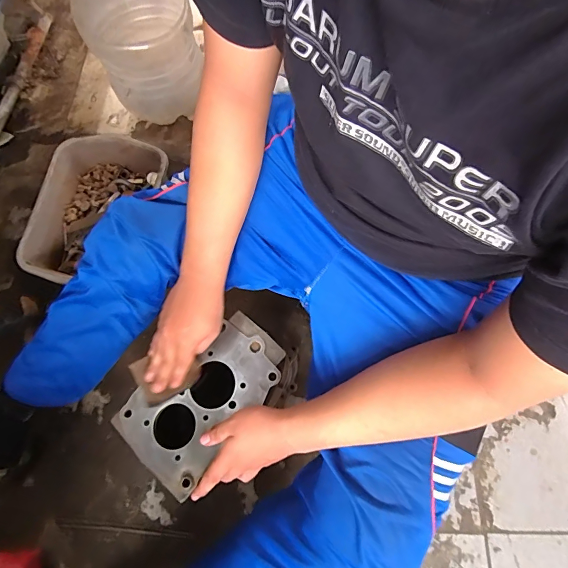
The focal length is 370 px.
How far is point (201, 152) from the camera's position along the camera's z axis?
1.525 ft

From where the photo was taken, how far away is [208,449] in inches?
21.09

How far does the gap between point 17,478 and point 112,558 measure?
0.238 m

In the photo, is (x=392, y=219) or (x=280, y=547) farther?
(x=280, y=547)

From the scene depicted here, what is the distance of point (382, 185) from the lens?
32.9 cm

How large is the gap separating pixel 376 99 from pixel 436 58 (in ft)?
0.246

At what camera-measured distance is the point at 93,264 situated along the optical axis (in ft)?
1.874

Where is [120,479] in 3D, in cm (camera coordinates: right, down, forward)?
(-31.5, 37.6, 75.0)

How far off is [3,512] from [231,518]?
1.428ft

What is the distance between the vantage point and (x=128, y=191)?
87.1 cm

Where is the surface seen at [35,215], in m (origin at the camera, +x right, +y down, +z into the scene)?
(-0.526, -0.147, 0.786)

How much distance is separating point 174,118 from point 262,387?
2.546ft

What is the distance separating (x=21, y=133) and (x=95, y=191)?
340 mm

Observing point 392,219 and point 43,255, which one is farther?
point 43,255

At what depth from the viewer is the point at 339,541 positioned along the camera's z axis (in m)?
0.460

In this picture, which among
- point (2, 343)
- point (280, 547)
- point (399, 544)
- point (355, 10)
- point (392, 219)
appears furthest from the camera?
point (2, 343)

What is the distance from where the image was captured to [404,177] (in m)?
0.305

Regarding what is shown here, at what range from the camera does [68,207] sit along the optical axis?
853mm

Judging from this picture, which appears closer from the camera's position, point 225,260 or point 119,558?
point 225,260

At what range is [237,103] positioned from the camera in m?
0.438

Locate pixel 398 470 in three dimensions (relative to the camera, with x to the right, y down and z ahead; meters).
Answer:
(0.137, 0.221, 0.456)

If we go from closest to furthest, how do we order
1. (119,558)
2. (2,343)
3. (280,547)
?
(280,547) < (119,558) < (2,343)

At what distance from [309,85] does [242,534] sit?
0.610 m
